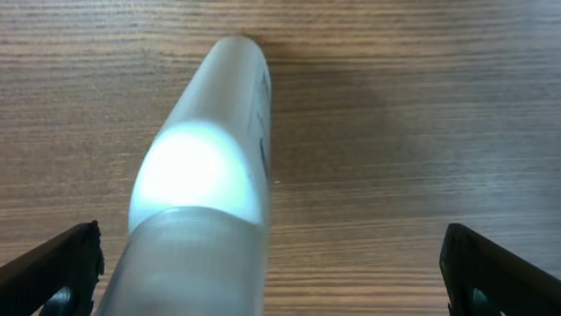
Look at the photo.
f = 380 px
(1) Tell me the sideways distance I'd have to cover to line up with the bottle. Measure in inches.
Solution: 0.5 in left
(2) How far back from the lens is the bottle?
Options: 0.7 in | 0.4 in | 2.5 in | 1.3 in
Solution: 2.5 in
